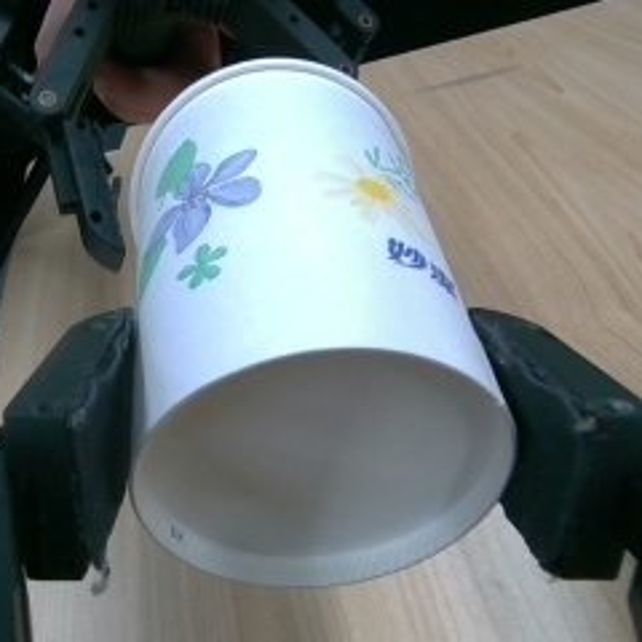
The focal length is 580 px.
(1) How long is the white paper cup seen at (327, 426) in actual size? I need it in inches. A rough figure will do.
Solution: 4in.
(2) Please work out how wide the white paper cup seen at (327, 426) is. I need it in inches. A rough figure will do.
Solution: 2in.
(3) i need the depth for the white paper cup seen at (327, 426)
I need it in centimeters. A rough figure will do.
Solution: 7cm.
